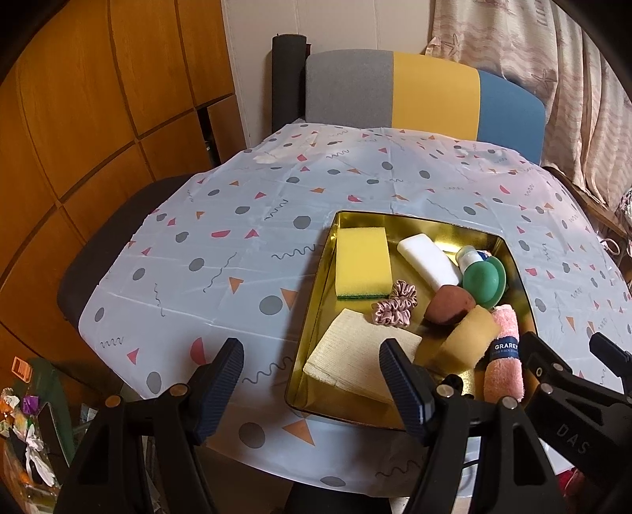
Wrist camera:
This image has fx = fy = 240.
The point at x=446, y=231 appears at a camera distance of 13 in.
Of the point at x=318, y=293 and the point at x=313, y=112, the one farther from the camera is the point at x=313, y=112.
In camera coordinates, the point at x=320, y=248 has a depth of 15 in.
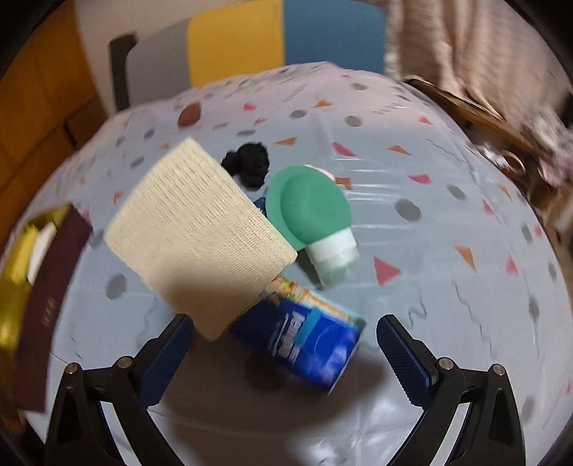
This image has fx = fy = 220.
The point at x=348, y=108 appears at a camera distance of 12 in.
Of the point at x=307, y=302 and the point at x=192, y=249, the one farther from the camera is the point at x=307, y=302.
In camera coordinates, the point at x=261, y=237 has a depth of 5 in.
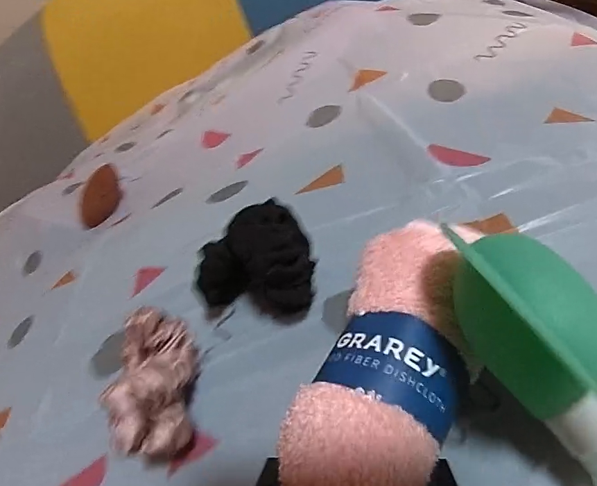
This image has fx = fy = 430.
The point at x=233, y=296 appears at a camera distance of 8 in.
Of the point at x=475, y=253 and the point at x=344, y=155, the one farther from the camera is the point at x=344, y=155.
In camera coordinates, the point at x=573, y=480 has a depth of 4 in.
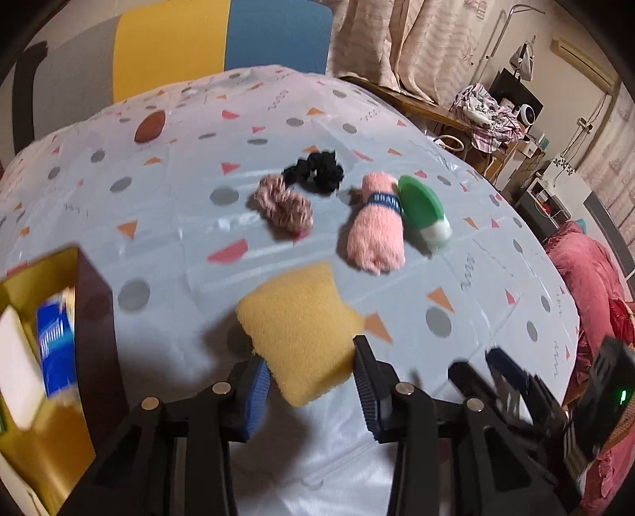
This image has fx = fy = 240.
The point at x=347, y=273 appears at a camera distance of 8 in.
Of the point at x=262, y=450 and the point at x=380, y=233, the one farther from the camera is the point at x=380, y=233.
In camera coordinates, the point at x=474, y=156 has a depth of 59 in.
